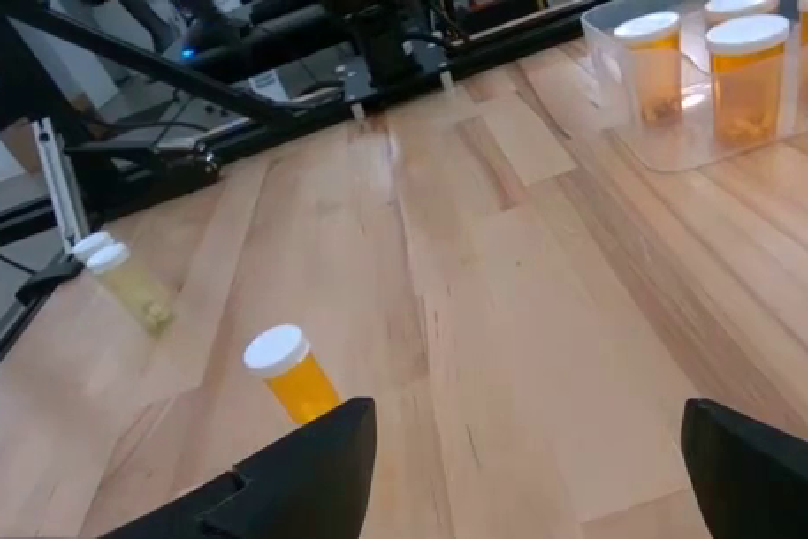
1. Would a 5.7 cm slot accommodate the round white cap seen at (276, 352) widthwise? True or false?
true
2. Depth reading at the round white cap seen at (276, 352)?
23.7 cm
